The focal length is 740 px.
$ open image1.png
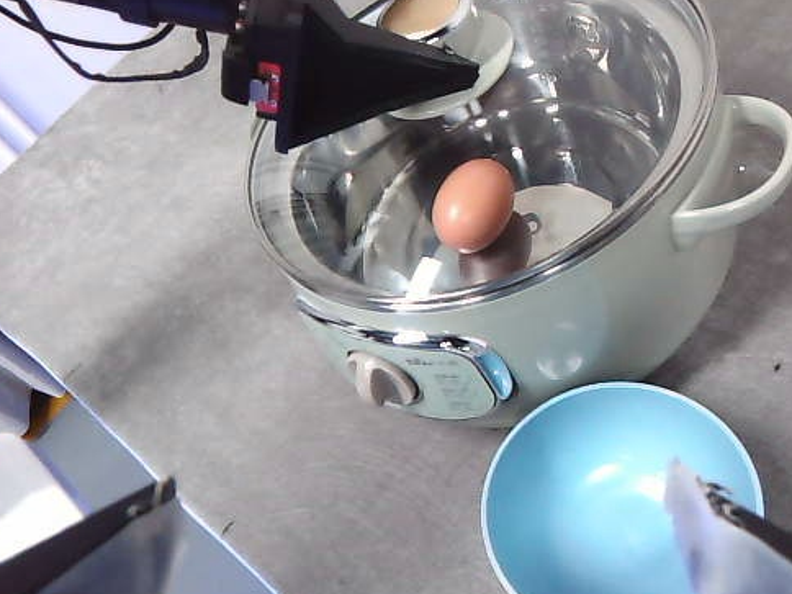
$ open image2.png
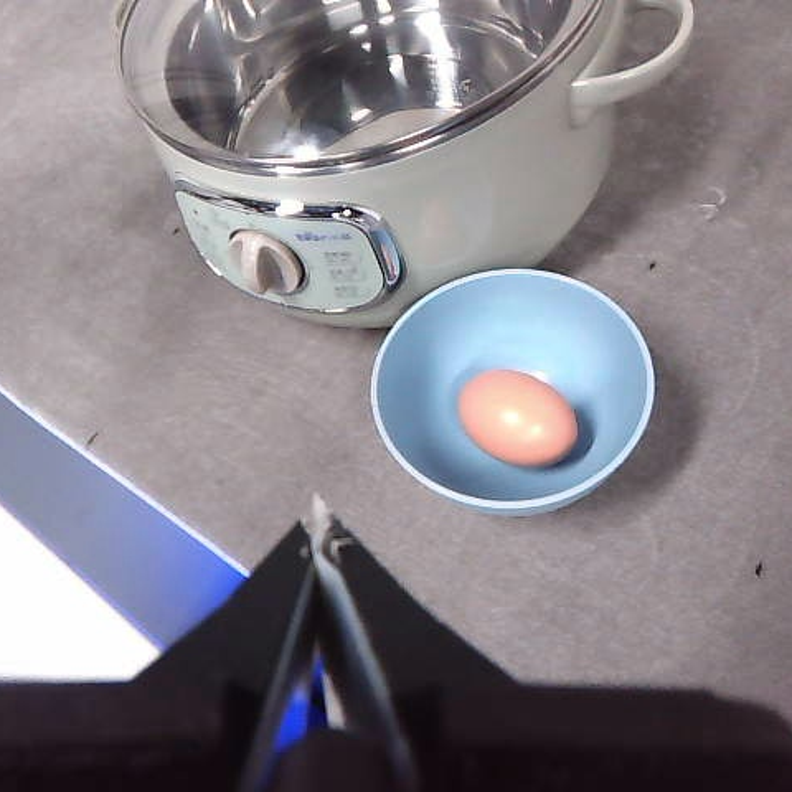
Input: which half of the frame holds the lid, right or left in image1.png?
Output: Right.
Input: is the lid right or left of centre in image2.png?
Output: Left.
